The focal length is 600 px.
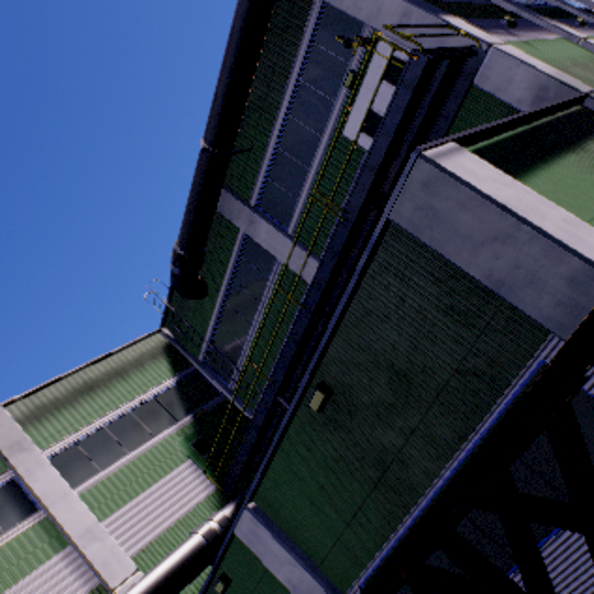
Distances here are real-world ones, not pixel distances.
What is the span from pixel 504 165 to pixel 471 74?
6.83 metres

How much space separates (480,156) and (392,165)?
6.40 m

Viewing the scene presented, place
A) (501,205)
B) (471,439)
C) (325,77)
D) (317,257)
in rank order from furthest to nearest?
1. (317,257)
2. (325,77)
3. (471,439)
4. (501,205)

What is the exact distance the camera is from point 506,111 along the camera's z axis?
561 inches

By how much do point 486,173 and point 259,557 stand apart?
29.3 feet

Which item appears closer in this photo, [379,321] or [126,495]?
[379,321]

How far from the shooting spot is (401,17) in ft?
48.6

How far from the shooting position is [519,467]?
8.20 meters

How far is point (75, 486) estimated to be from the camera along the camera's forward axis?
65.8 ft

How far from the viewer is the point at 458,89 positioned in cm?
1449

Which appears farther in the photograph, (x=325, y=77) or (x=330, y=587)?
(x=325, y=77)

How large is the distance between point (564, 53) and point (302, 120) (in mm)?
7998

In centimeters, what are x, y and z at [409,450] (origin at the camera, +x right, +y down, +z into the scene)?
(170, 230, 915)

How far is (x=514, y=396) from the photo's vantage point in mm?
7803

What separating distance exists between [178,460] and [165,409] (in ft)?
7.64

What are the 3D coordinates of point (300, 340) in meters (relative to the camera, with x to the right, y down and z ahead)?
(0.11, 1.15, 16.54)

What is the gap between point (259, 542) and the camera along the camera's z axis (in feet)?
39.8

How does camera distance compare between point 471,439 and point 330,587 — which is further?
point 330,587

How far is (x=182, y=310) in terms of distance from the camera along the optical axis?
2494 cm

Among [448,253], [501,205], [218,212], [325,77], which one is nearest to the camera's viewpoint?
[501,205]

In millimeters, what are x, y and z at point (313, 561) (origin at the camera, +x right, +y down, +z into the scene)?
(322, 4974, 11580)

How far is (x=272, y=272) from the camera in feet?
68.9

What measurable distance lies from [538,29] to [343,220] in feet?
36.6
